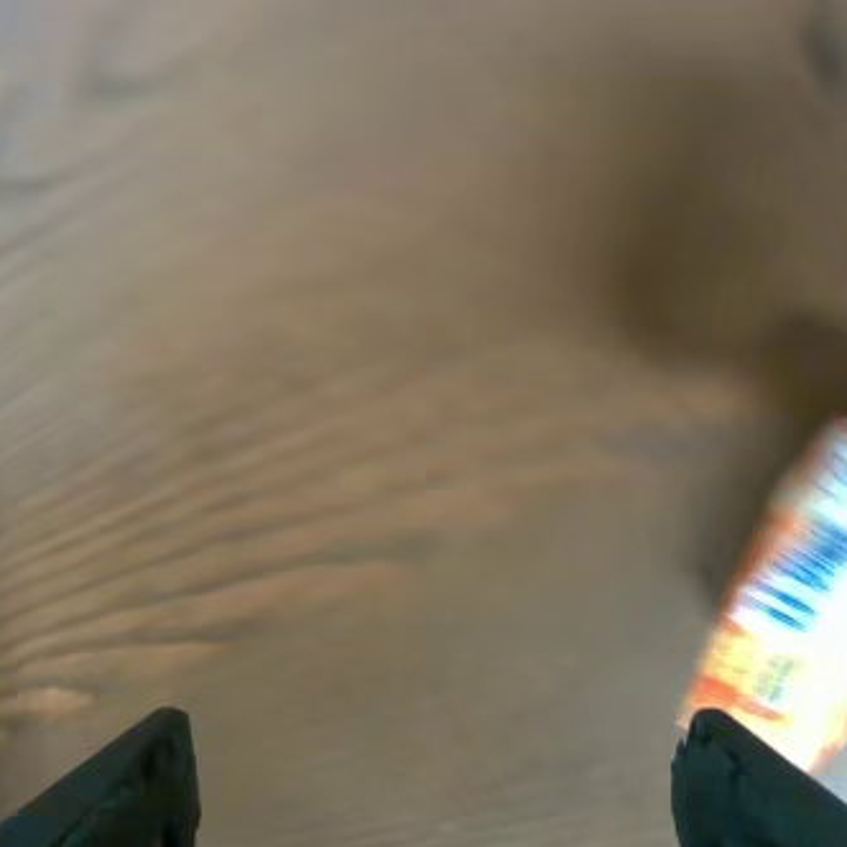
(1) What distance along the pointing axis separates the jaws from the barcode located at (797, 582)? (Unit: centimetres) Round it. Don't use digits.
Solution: seven centimetres
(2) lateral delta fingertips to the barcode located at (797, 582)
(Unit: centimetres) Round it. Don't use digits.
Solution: eight centimetres right
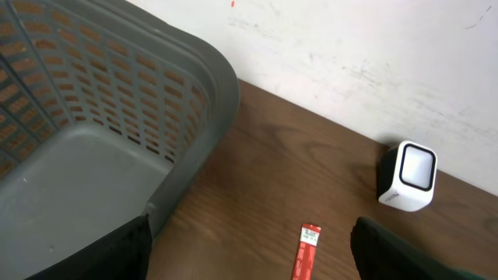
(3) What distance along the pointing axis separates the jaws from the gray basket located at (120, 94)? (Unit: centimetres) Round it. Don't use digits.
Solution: twenty-five centimetres
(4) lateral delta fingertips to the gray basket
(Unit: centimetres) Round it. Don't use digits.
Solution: seventeen centimetres left
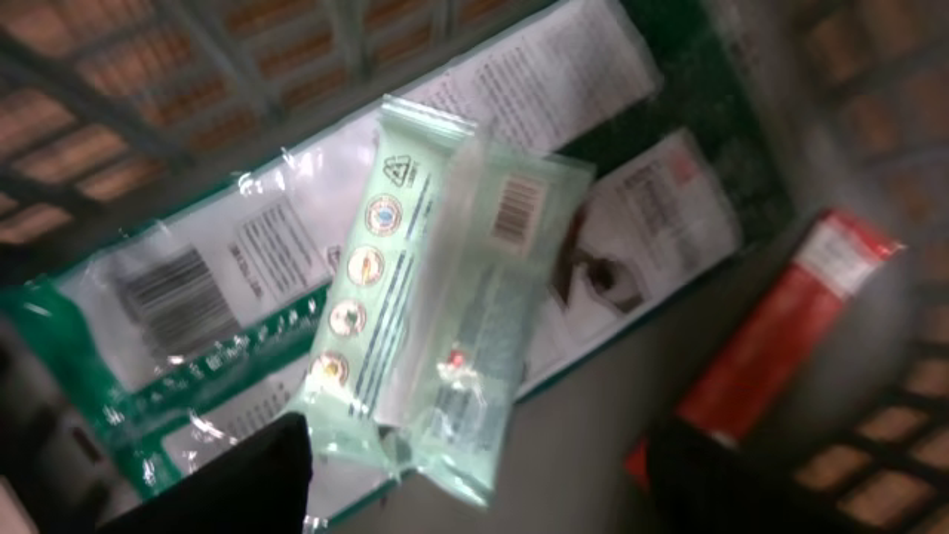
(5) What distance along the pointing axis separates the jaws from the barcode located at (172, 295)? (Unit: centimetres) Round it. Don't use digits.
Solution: nine centimetres
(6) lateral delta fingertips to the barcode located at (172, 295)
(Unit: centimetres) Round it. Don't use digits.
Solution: eleven centimetres left
